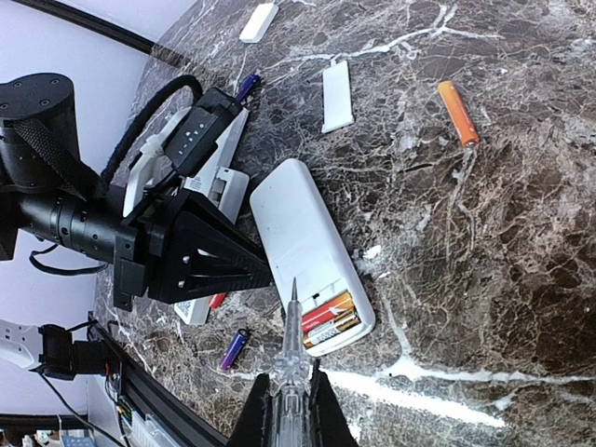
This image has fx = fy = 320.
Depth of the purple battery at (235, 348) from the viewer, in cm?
Somewhere near 24.4 cm.
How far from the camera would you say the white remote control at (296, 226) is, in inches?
The white remote control at (296, 226) sits about 8.3 in away.
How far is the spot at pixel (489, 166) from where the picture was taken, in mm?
That's 145 mm.
